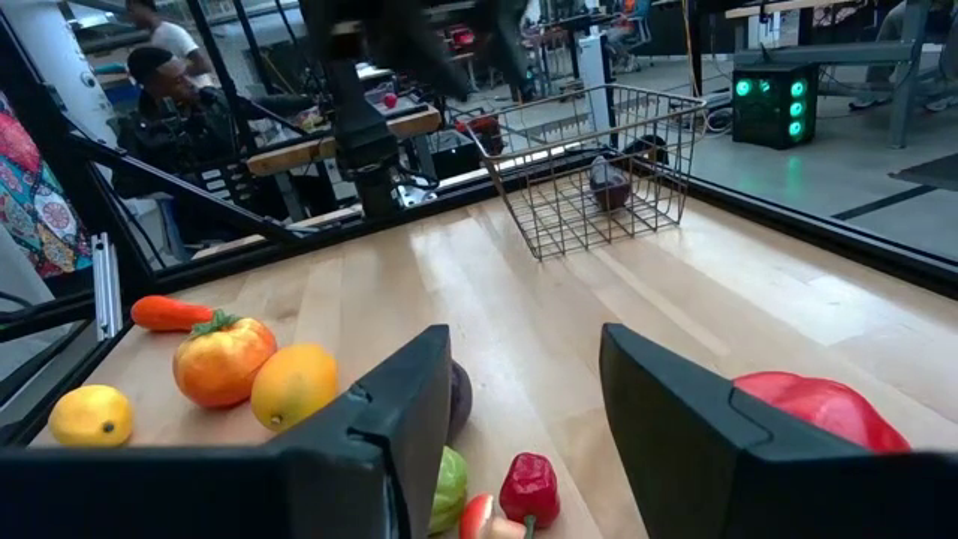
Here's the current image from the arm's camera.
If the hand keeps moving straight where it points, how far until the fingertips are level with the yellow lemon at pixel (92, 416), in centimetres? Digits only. 21.6
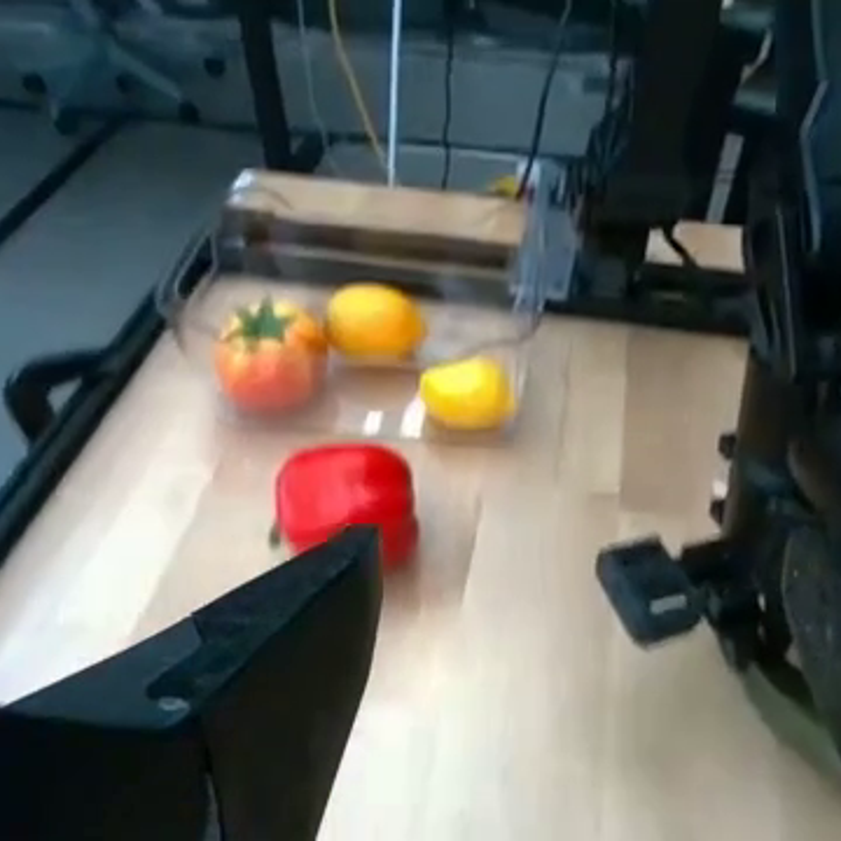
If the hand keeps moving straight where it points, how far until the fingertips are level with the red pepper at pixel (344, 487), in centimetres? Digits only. 30.1
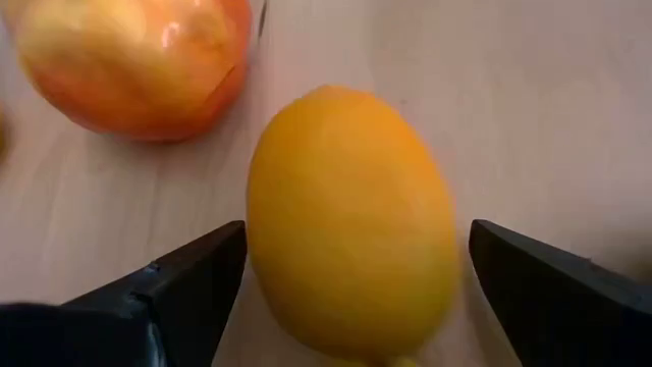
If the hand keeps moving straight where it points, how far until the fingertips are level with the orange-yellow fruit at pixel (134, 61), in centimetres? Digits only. 0.8
